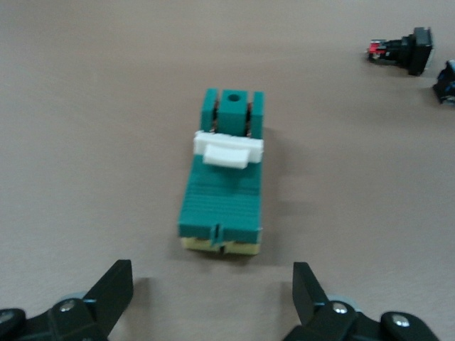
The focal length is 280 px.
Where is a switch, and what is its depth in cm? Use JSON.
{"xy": [222, 192], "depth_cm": 15.4}
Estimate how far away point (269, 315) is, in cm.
14.0
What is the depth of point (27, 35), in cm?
35.8
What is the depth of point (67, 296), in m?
0.14
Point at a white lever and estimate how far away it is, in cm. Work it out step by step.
Location: (229, 149)
Edge pixels: (194, 146), (262, 155)
Apparent span = √((262 − 194)² + (155 − 146)²) = 69 px
Actual span ≈ 3.8 cm
Depth = focal length × actual span / apparent span = 280 × 3.8 / 69 = 15.4 cm
